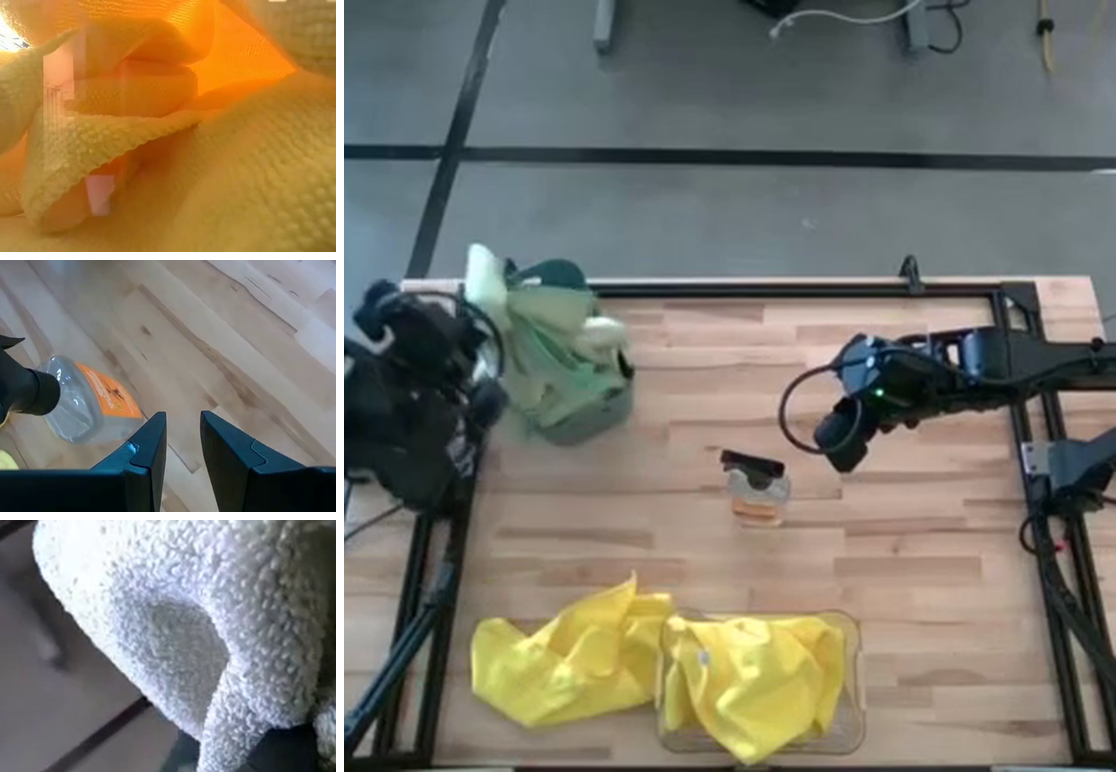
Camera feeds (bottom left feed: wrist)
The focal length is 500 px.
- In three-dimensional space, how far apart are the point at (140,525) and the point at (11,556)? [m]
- Roughly 3.256 m in a straight line.
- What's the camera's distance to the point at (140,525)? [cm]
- Roughly 9.7 cm.
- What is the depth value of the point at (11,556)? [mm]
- The camera is 3187 mm from the point at (11,556).
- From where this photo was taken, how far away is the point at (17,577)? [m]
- About 2.954 m.
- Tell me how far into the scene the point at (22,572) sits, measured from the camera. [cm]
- Roughly 297.2 cm.
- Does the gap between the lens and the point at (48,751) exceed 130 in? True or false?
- false
